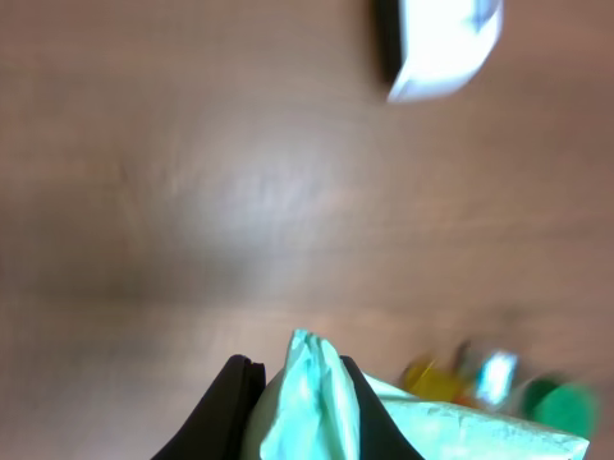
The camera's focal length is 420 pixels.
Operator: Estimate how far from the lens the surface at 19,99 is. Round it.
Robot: The camera is 34 cm from the surface at 19,99.
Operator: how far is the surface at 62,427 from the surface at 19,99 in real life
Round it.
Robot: roughly 29 cm
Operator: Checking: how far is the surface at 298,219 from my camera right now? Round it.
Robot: I'd estimate 41 cm.
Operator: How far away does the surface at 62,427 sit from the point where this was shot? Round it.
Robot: Depth: 35 cm.
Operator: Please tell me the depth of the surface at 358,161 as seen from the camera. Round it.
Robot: 42 cm.
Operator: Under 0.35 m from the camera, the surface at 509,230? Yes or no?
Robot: no
